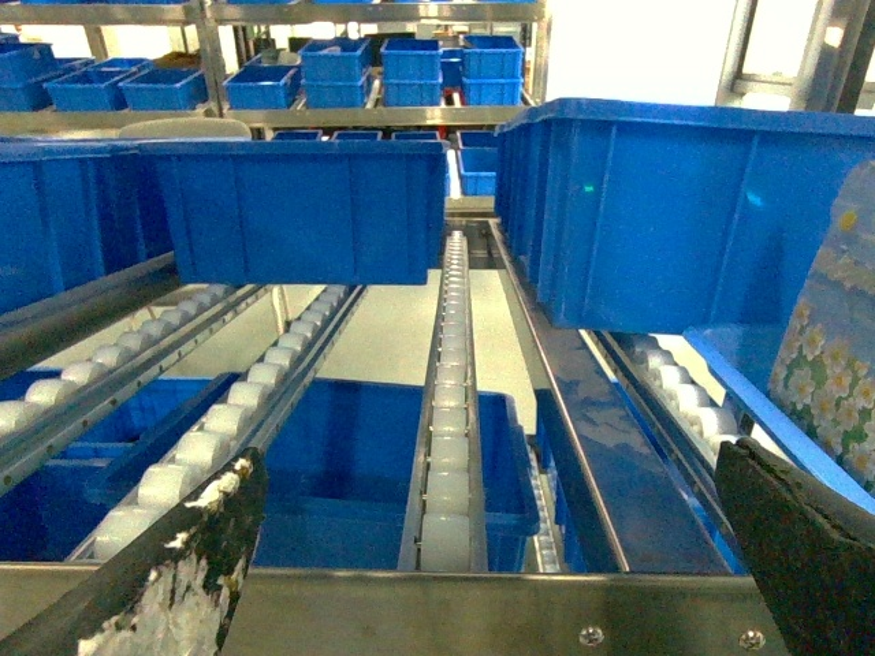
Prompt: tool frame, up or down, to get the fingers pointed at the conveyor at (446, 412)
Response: down

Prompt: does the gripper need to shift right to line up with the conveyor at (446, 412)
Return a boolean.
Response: False

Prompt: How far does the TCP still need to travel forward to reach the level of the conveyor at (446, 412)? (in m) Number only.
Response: 0.222

